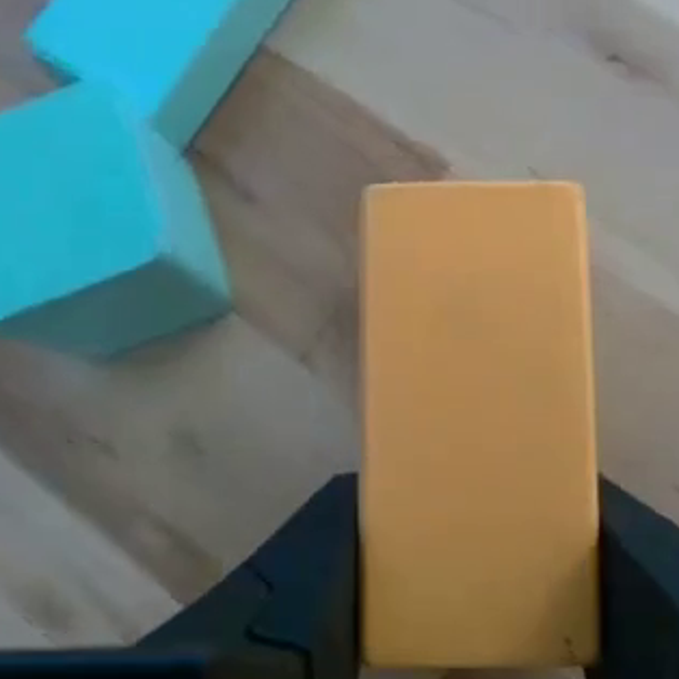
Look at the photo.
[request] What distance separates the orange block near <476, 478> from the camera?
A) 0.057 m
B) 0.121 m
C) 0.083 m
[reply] C
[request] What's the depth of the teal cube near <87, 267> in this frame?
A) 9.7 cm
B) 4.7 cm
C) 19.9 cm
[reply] A
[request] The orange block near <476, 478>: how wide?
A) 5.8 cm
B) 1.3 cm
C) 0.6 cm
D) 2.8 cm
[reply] D
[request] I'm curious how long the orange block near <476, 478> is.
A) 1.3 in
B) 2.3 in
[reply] B
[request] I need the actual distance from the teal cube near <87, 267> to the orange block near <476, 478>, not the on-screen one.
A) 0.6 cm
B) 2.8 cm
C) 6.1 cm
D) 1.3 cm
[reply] C
